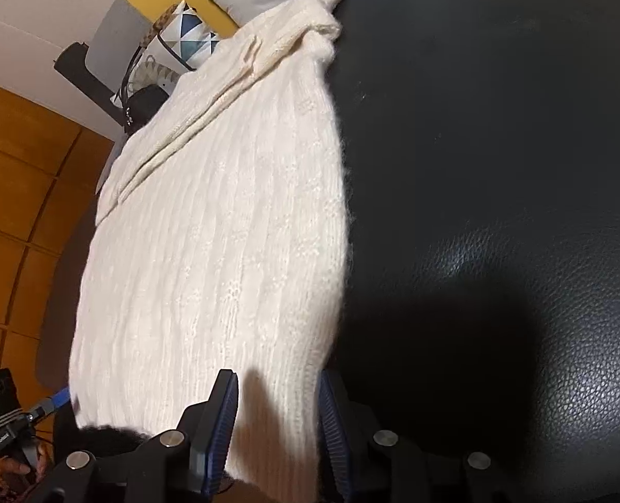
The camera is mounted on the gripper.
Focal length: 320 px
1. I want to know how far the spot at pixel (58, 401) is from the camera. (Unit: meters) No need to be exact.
0.29m, roughly.
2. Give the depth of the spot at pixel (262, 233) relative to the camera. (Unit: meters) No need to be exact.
Depth: 0.16m.
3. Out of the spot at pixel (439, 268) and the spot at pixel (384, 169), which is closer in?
It's the spot at pixel (439, 268).
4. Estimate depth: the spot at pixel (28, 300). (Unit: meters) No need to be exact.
Somewhere near 0.93m.
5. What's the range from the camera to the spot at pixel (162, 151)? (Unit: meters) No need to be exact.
Somewhere near 0.35m.
